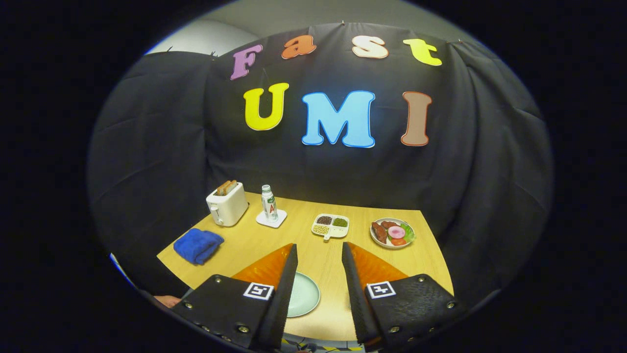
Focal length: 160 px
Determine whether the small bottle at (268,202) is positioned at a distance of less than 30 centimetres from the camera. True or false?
False.
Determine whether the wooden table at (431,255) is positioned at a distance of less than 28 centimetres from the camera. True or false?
False.
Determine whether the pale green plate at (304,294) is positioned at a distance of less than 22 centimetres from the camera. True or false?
False.
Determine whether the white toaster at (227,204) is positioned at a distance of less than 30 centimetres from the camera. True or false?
False.
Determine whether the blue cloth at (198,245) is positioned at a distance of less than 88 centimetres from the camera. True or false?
True.
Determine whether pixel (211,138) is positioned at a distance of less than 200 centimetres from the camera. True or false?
True.
